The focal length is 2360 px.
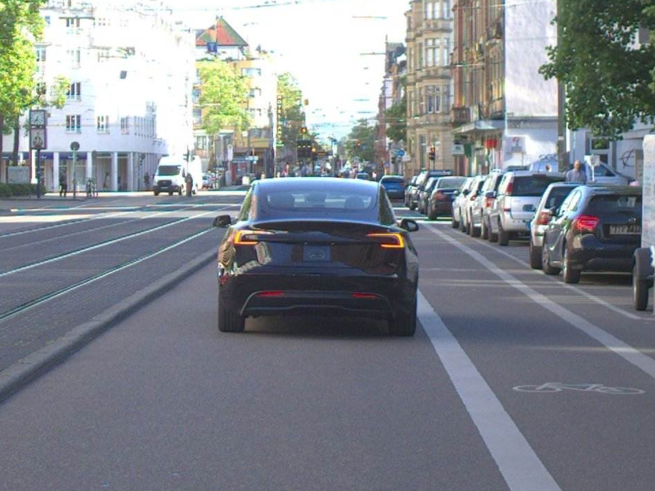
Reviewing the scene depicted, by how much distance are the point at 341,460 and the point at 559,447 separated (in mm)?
1545

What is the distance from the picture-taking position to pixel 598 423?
15.1 metres

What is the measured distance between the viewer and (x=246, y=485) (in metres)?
11.7

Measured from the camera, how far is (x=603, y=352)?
21.4m

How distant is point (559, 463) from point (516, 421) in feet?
6.90

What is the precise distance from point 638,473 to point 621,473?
0.29 feet

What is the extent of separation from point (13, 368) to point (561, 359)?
5.24 meters

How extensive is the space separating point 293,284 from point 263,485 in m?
9.09

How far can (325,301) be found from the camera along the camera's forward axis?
2051cm

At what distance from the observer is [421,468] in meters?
12.6

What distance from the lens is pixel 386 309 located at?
2078 centimetres

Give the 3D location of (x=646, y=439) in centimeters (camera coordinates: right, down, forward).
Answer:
(190, 115, 1421)

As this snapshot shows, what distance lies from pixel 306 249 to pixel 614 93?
46.2m

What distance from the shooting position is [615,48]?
65.8 meters

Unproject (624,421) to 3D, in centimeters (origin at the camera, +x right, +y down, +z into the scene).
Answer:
(188, 111, 1517)

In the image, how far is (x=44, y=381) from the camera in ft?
54.0

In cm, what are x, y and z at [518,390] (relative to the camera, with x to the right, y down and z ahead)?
(139, 105, 1740)

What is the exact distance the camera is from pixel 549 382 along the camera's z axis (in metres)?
18.0
